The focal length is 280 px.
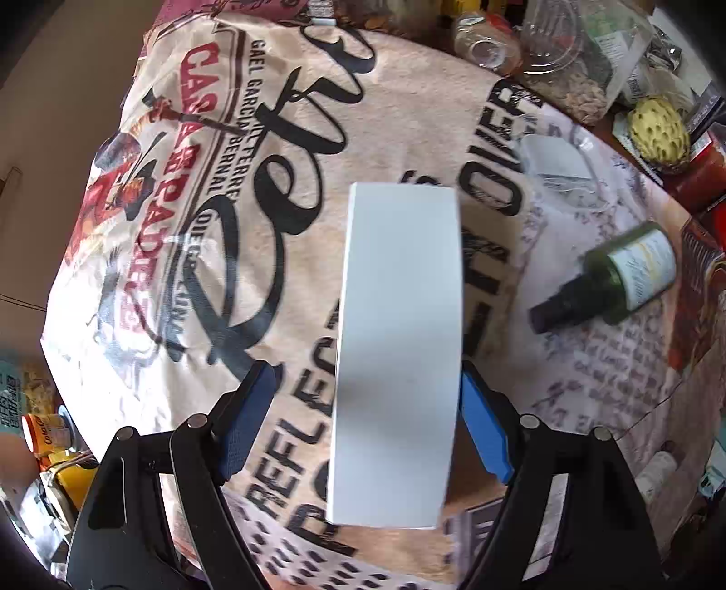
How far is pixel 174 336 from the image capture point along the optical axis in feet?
0.383

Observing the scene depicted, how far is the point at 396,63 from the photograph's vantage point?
13.5cm

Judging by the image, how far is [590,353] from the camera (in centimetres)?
9.2

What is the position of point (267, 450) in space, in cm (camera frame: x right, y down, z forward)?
(-4.1, 6.7, 10.1)

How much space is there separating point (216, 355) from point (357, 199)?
0.092m

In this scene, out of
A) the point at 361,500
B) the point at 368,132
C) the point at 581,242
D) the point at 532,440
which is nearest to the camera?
the point at 532,440

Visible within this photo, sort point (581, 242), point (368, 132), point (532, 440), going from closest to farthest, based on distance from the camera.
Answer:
point (532, 440)
point (581, 242)
point (368, 132)

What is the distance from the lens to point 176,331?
11.7 cm

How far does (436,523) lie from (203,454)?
0.086 metres

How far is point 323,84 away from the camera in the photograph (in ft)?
0.455

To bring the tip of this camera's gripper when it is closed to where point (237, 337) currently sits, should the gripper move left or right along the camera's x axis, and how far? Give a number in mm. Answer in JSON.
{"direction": "left", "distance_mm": 55}

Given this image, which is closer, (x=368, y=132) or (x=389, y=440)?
(x=389, y=440)

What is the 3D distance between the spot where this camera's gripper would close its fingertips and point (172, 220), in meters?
0.136

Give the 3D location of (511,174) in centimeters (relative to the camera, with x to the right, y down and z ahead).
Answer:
(7.2, -5.8, 11.4)

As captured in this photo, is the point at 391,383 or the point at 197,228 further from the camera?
the point at 197,228

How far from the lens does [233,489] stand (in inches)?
3.85

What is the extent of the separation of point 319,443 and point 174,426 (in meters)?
0.081

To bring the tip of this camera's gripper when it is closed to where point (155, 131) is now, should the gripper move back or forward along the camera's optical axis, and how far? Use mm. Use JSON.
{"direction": "forward", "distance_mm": 21}

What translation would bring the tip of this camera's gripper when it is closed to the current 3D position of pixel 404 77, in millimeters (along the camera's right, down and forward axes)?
(26, -167, 2)

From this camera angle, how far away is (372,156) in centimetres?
12.3

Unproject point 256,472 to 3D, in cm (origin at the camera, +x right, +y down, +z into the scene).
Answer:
(-4.7, 8.0, 9.9)

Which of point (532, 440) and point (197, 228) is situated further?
point (197, 228)

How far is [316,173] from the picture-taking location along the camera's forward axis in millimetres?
124

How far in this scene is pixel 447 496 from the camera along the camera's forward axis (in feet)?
0.289

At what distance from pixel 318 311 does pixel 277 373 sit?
0.031m

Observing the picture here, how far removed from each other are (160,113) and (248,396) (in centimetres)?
23.9

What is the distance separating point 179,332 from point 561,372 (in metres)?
0.178
